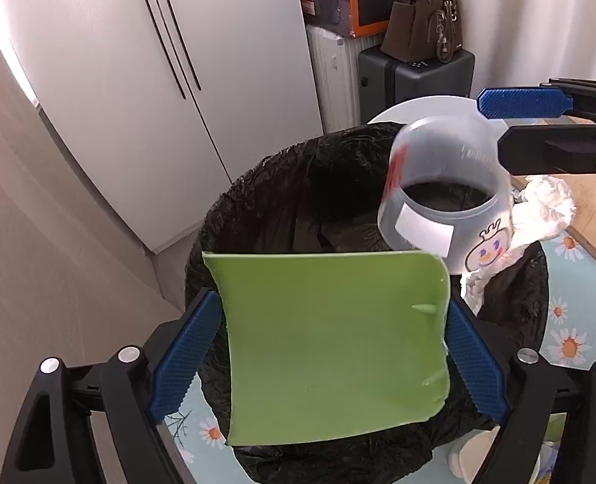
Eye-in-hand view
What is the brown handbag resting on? The brown handbag is resting on top of a black suitcase.
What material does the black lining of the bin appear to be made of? The black lining appears to be made of thin, crinkled plastic.
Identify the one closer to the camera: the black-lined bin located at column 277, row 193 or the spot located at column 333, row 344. the spot located at column 333, row 344
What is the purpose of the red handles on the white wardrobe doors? The handles on the white wardrobe doors are dark rather than red, and they would serve to pull the doors open.
